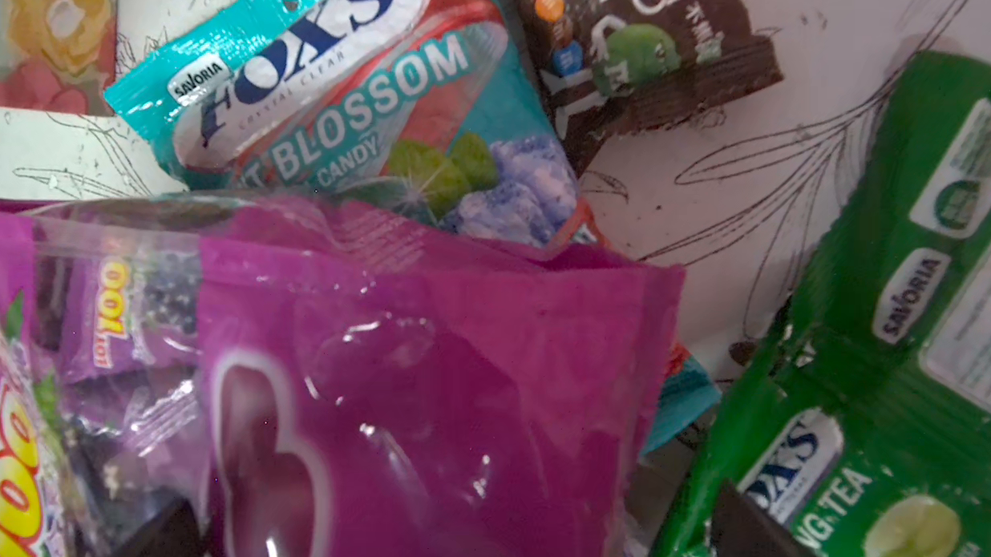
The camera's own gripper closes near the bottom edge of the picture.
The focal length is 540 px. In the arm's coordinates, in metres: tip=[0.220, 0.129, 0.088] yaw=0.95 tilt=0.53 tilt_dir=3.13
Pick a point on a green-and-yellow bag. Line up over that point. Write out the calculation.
Green-and-yellow bag: pixel (949, 420)
Where the gripper would land: (458, 533)
Error right in the image ≈ 0.090 m
Error up in the image ≈ 0.014 m
Image right, in the arm's axes = (cos(yaw), sin(yaw)) = (cos(0.95), sin(0.95)) = (0.582, 0.813)
Image up, in the arm's axes = (-sin(yaw), cos(yaw)) = (-0.813, 0.582)
Move = error right × image right + error up × image up = 0.090 × (0.582, 0.813) + 0.014 × (-0.813, 0.582) = (0.041, 0.081) m
New position = tip + move = (0.220, 0.129) + (0.041, 0.081) = (0.261, 0.210) m
Distance to move = √(0.041² + 0.081²) = 0.091 m
Lined up to begin with (within 0.02 m)? 0.091 ≥ 0.02, so no
